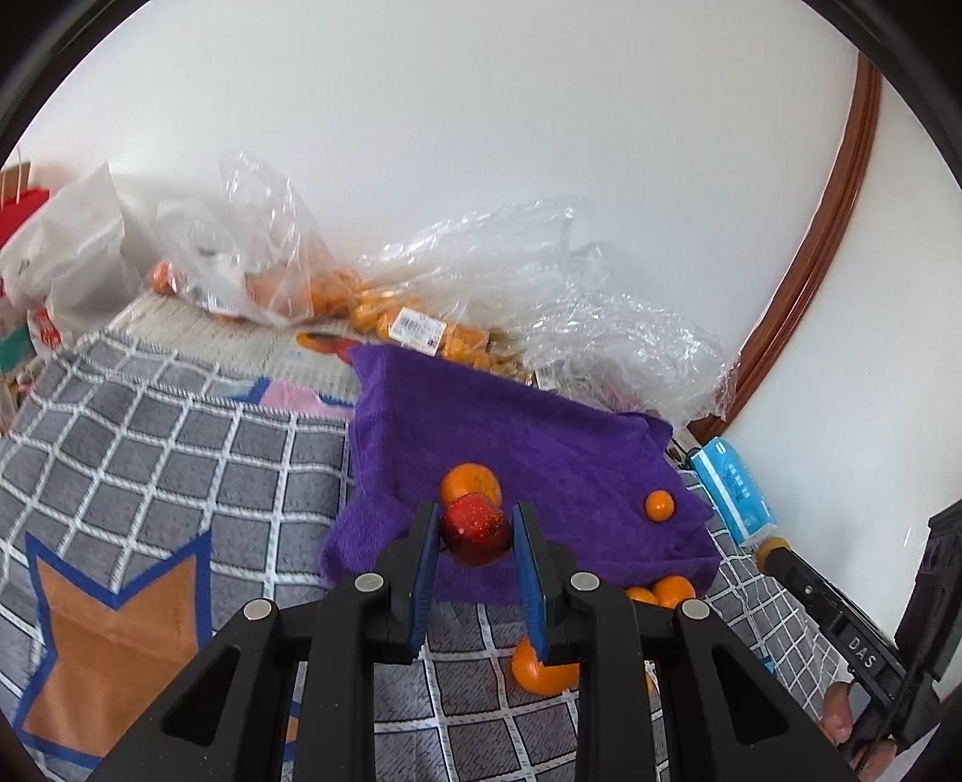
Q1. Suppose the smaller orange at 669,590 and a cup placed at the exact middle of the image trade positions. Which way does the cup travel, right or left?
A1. right

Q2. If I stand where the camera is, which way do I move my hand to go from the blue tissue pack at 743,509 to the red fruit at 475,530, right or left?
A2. left

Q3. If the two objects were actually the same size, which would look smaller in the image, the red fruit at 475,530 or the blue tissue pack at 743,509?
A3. the blue tissue pack

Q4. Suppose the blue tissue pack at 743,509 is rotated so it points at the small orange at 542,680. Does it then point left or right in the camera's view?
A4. left

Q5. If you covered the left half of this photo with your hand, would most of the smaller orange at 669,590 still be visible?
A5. yes

